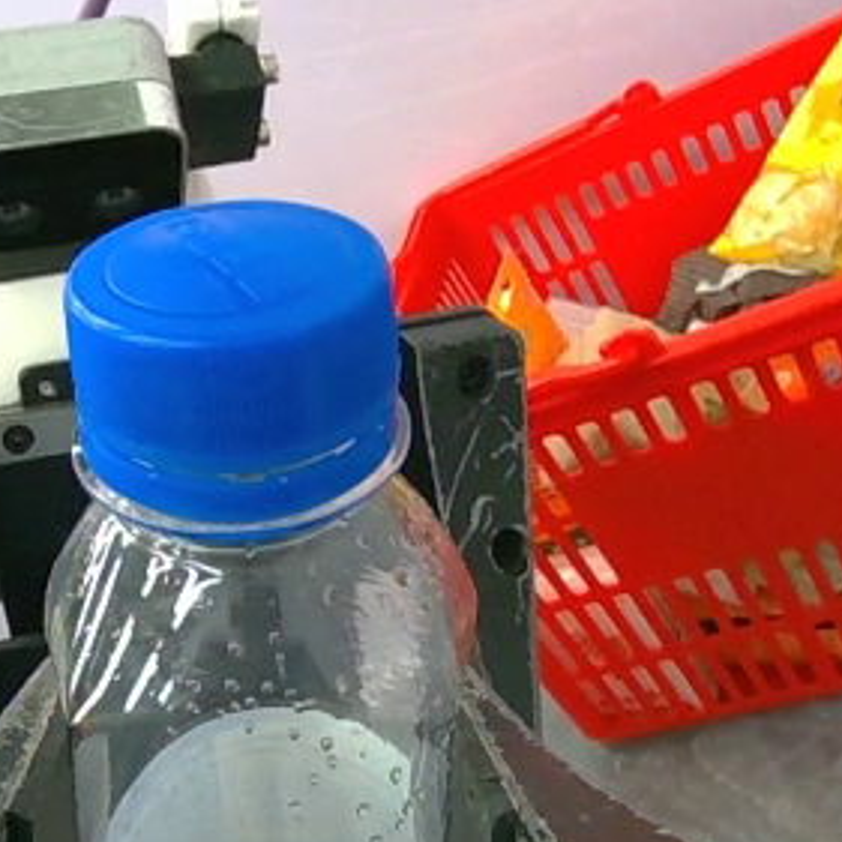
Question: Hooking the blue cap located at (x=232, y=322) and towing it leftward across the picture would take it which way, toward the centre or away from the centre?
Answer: away from the centre

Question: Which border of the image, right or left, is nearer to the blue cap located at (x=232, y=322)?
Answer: left

